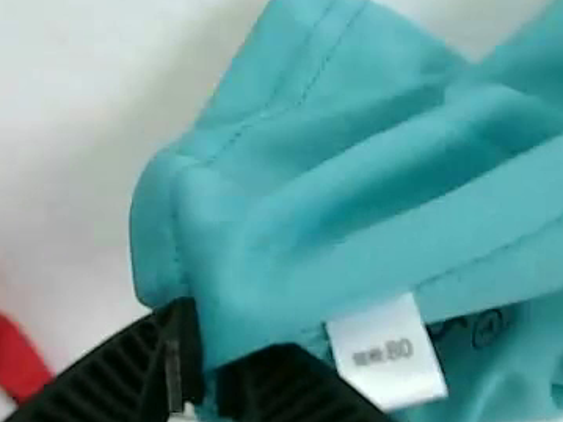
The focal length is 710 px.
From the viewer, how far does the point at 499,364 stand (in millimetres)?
191

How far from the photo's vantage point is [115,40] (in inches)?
8.42

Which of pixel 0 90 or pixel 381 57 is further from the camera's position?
pixel 0 90

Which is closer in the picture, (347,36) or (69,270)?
(347,36)

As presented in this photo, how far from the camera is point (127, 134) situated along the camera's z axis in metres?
0.219

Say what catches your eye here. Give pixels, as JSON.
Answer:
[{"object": "teal shirt", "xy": [433, 174]}]

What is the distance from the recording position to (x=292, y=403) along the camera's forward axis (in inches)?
4.11

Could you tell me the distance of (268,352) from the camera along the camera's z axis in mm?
118

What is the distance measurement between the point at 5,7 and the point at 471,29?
13.9 centimetres

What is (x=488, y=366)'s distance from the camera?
19.2 cm

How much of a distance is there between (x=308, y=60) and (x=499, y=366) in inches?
3.76

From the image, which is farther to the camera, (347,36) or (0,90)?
(0,90)

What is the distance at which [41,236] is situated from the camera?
22.9 centimetres

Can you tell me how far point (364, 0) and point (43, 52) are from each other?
10.0 centimetres

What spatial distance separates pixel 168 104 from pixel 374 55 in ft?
0.215

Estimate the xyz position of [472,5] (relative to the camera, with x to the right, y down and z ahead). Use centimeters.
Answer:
(5.3, -5.7, 20.0)

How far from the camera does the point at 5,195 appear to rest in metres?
0.228

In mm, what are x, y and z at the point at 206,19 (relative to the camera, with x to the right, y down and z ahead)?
(-22, -57, 209)
